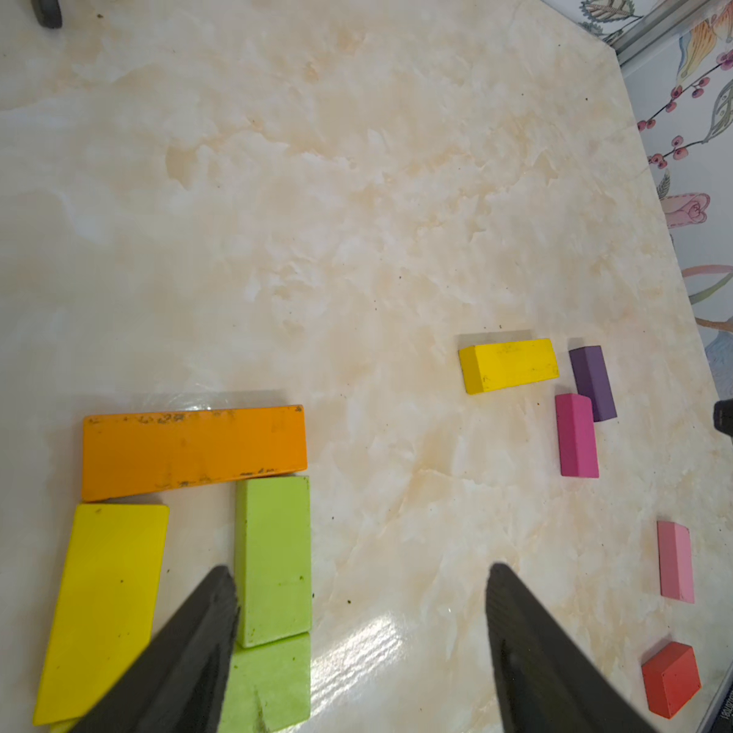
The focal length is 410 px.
### Which do the jaws come closer to, the orange block at [155, 451] or the magenta block at [574, 408]?
A) the orange block B) the magenta block
A

### How far does the lime green bar at [273, 520] sit from the gripper fingertips?
A) 4.6 cm B) 9.0 cm
B

